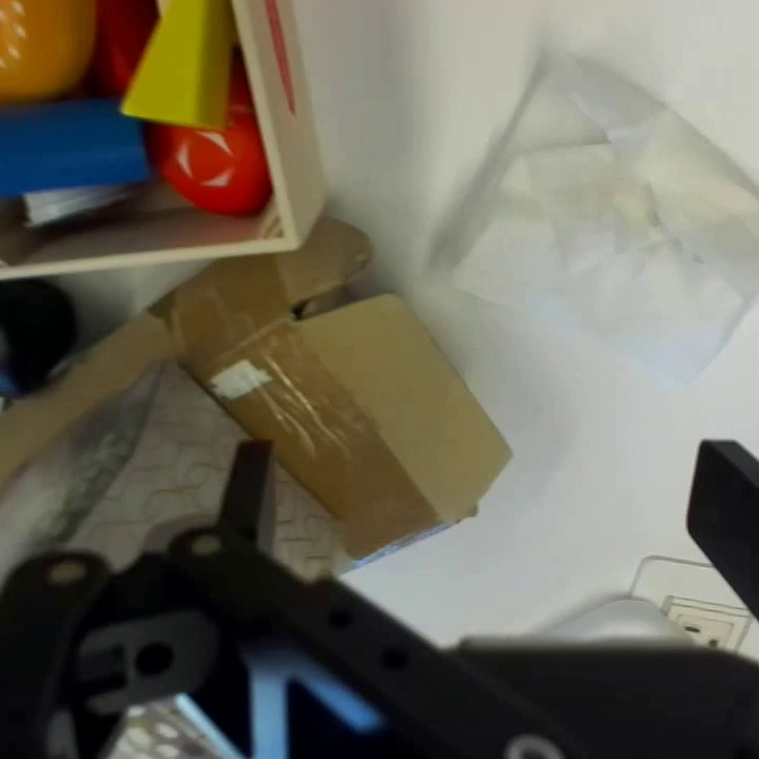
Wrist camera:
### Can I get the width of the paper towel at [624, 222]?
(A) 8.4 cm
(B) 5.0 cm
A

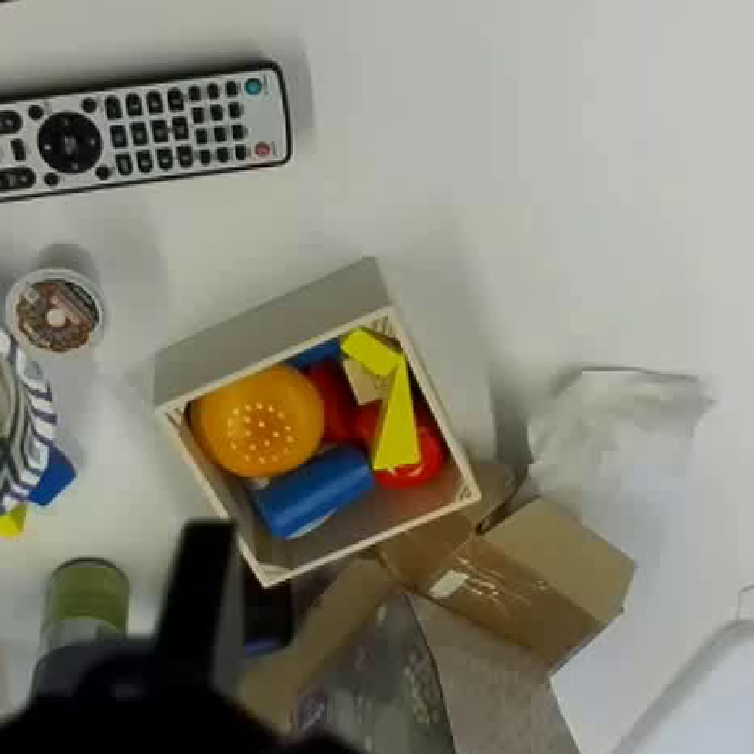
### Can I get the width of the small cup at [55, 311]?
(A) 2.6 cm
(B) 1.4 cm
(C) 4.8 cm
C

